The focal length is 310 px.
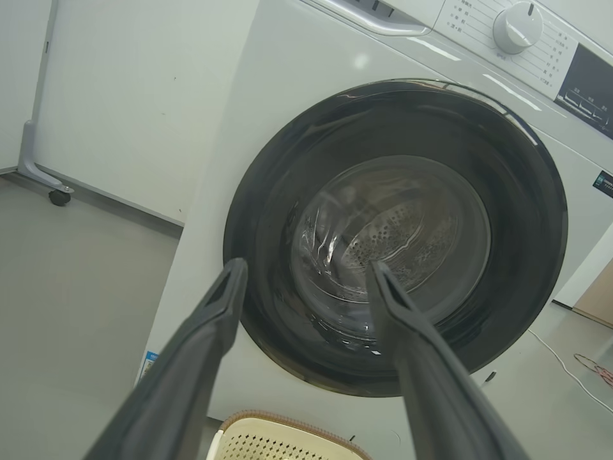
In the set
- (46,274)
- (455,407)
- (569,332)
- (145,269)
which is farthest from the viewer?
(569,332)

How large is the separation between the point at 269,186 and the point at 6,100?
0.952m

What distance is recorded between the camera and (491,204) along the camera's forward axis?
16.86 inches

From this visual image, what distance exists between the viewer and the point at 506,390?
120.9 centimetres

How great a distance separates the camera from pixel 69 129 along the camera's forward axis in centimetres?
97.1

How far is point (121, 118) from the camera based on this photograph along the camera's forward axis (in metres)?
0.964

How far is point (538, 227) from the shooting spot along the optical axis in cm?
42.1

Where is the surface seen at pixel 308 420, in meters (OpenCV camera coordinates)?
(0.004, 0.352, 0.588)

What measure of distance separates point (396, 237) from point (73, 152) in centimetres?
106.0

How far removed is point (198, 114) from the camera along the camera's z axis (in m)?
0.965

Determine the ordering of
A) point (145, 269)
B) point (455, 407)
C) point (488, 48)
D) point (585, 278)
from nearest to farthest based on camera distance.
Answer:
1. point (455, 407)
2. point (488, 48)
3. point (145, 269)
4. point (585, 278)

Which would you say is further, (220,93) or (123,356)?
(220,93)

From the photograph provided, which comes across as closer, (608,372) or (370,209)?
(370,209)

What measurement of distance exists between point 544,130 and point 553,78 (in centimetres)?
6.7

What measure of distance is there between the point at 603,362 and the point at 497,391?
1564mm

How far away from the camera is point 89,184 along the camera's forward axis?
1.041 metres

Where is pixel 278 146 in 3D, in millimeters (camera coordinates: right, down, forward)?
(-34, -101, 380)

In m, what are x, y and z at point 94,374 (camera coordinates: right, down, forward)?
(-0.399, 0.273, 0.584)

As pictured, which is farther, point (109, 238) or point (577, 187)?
point (109, 238)

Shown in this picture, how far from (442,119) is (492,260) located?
222 millimetres

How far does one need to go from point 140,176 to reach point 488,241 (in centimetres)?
101.8

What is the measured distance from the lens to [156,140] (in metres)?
0.992

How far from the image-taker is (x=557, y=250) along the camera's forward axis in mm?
425
